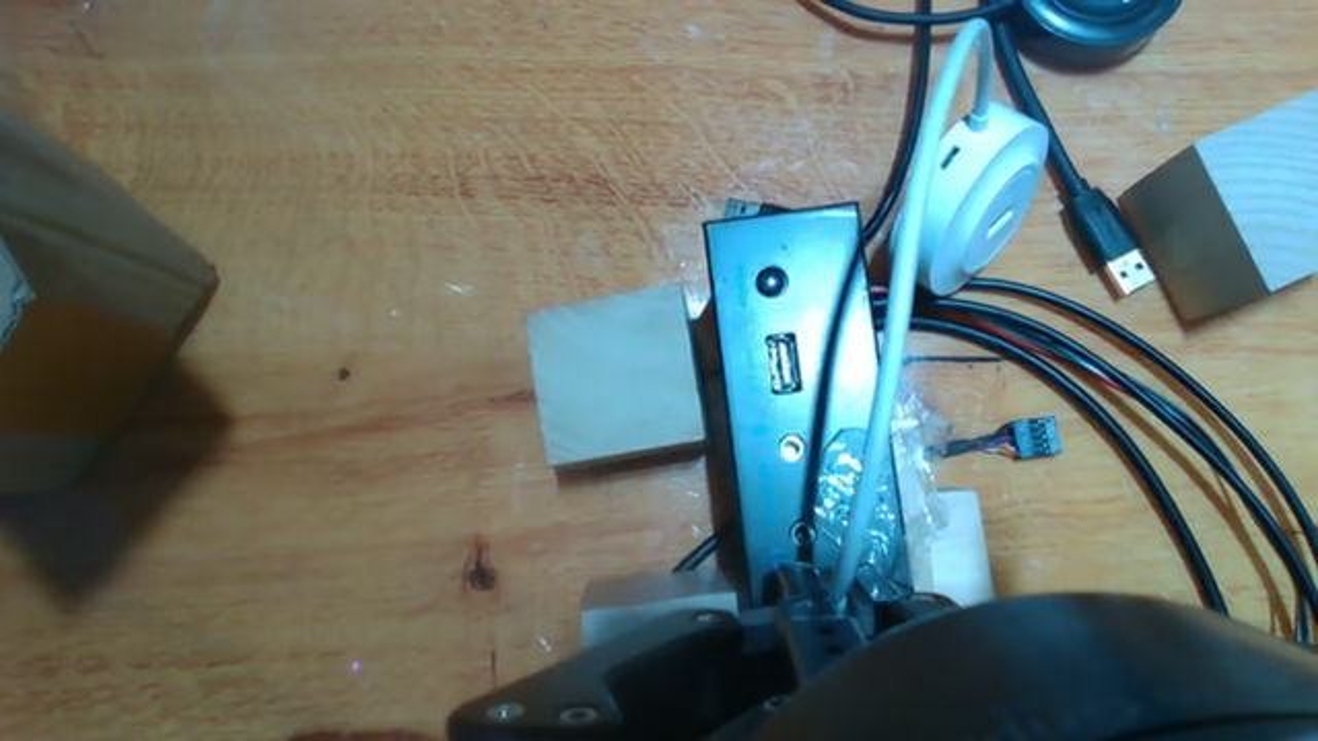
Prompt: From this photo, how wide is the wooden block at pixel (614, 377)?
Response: 1.9 in.

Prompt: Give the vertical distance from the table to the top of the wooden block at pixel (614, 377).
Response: 2.0 in.

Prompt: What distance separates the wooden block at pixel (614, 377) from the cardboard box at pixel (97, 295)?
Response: 6.2 in.

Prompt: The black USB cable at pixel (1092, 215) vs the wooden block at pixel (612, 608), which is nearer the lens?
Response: The wooden block.

